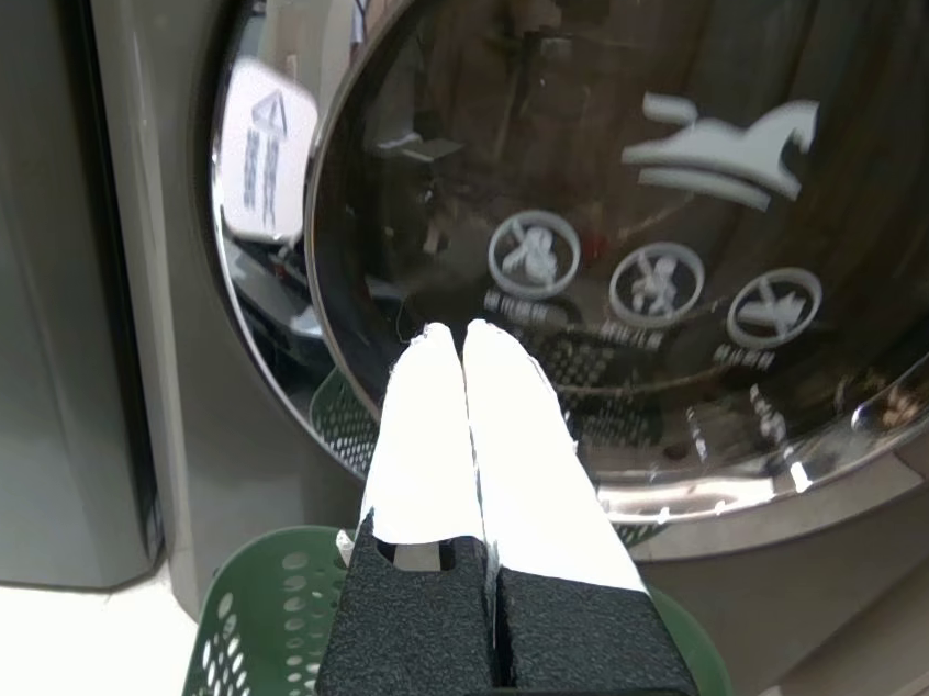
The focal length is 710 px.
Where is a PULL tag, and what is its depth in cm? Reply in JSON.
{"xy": [269, 107], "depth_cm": 36.0}
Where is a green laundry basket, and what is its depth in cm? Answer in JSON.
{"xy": [273, 595], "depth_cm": 59.4}
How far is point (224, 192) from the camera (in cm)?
39.6
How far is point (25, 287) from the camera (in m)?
0.510
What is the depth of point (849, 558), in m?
0.596
